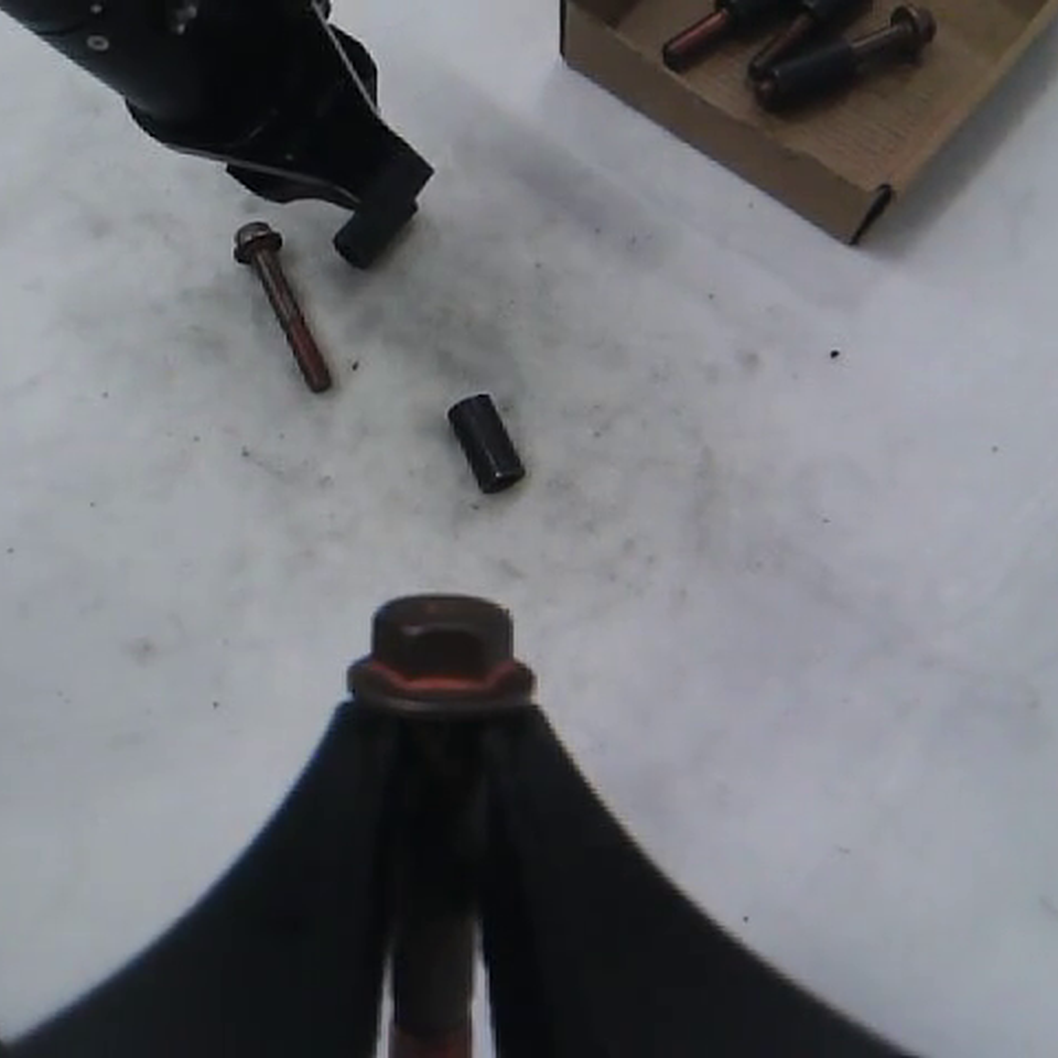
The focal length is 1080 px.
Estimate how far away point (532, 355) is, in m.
0.424
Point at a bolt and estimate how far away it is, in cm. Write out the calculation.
Pixel: (258, 243)
Edges: (245, 225), (329, 373)
Apparent span = sqrt((329 - 245)^2 + (373 - 225)^2) = 170 px
Physical span: about 6.9 cm
Distance from the camera = focal length * physical span / apparent span = 1080 * 6.9 / 170 = 43.8 cm
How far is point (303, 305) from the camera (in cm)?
43.7
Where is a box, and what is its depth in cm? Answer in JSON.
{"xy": [836, 159], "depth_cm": 43.9}
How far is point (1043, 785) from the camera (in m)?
0.361
